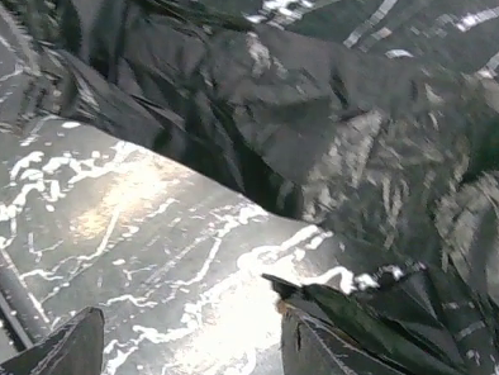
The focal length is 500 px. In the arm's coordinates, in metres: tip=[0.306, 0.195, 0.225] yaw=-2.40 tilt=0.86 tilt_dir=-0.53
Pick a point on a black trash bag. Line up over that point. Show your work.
Black trash bag: pixel (421, 162)
Spot straight below the gripper: (296, 266)
Error right in the picture ≈ 0.081 m
Error up in the picture ≈ 0.069 m
Picture right, in the arm's axes = (cos(yaw), sin(yaw)) = (cos(-2.40), sin(-2.40)) = (-0.737, -0.675)
Picture up, in the arm's axes = (-sin(yaw), cos(yaw)) = (0.675, -0.737)
Move = error right · picture right + error up · picture up = 0.081 · (-0.737, -0.675) + 0.069 · (0.675, -0.737) = (-0.013, -0.106) m
Goal = tip + move = (0.306, 0.195) + (-0.013, -0.106) = (0.293, 0.089) m
Length of the move = √((-0.013)² + (-0.106)²) = 0.107 m
Lined up to begin with (within 0.02 m)? 0.107 ≥ 0.02, so no
